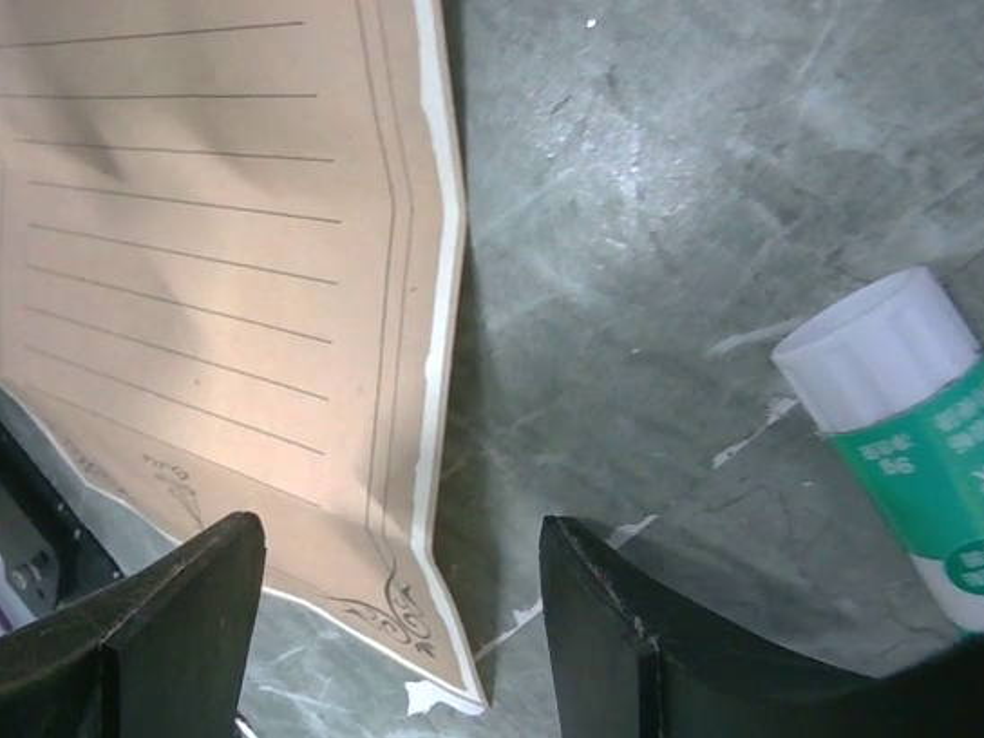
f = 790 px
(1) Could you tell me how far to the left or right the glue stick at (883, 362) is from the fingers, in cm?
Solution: Right 5.7 cm.
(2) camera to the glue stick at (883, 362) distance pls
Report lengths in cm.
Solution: Around 8.8 cm.
